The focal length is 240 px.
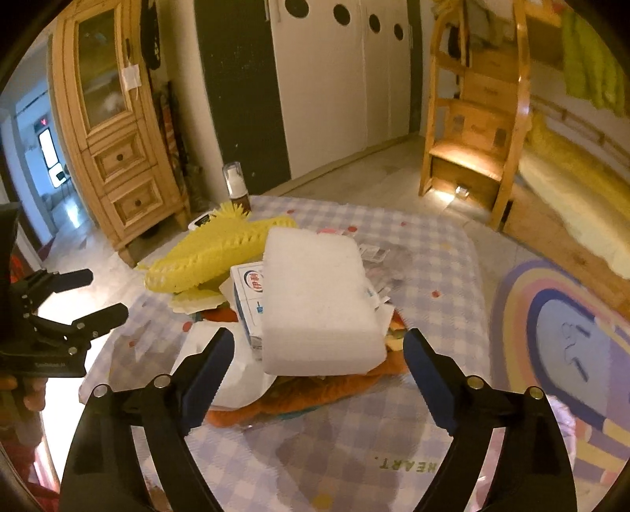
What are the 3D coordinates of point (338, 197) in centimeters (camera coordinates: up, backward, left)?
(38.4, -127.8, -10.9)

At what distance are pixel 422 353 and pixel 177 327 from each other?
0.266 m

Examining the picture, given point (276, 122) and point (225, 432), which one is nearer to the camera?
point (225, 432)

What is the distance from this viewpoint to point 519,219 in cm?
85.0

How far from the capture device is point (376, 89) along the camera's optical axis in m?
1.420

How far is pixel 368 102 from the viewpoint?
144.2cm

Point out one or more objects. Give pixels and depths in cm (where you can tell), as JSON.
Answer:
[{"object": "white foam block", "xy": [319, 299], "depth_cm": 14.4}, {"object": "yellow foam net", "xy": [213, 252]}, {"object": "rainbow rug", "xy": [563, 327]}, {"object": "checked tablecloth", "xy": [339, 445], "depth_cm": 15.5}]

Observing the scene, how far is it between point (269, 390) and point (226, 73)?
1139 millimetres

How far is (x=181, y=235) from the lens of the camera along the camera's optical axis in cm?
115.2

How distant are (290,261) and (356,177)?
1432 mm

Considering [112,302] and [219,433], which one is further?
[112,302]

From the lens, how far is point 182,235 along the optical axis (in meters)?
1.151

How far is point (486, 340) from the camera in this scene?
22.3 centimetres

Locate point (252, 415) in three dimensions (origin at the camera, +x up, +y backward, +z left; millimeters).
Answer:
(-114, -158, 51)

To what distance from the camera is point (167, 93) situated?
35.49 inches

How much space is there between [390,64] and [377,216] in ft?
6.170

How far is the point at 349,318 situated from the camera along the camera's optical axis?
0.138 metres

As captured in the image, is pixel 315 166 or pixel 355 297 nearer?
pixel 355 297
